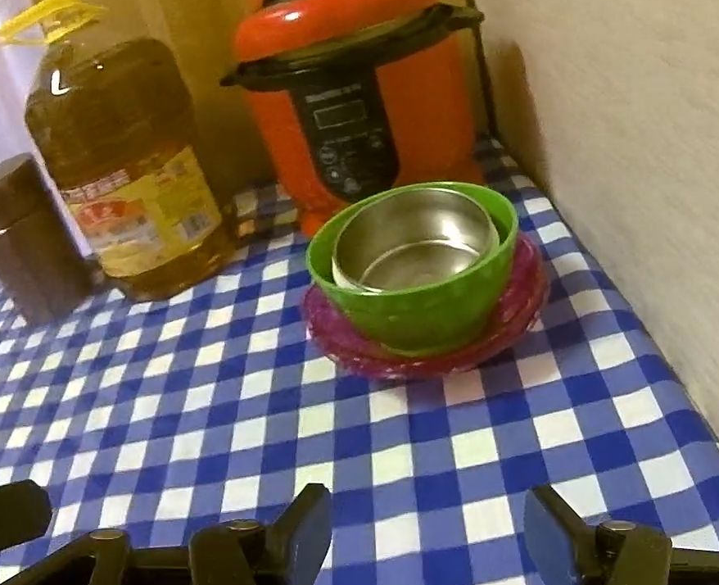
Quick one: depth of pixel (52, 382), in cm?
Answer:
Approximately 59.3 centimetres.
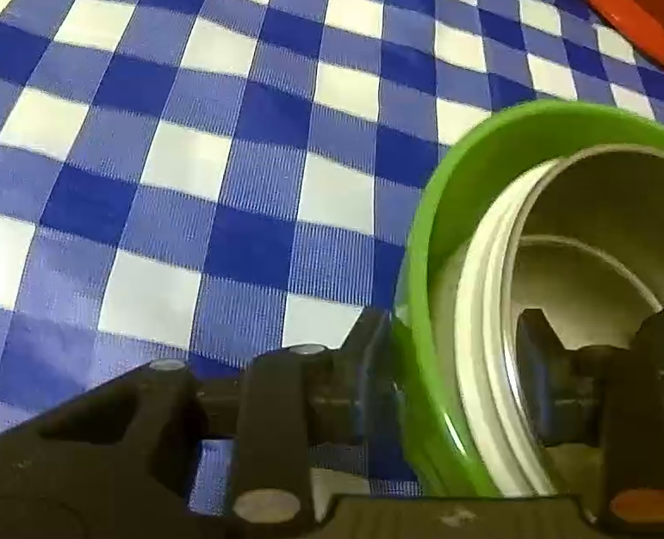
Quick one: depth of pixel (363, 163), in cm?
Answer:
Approximately 23.7 centimetres.
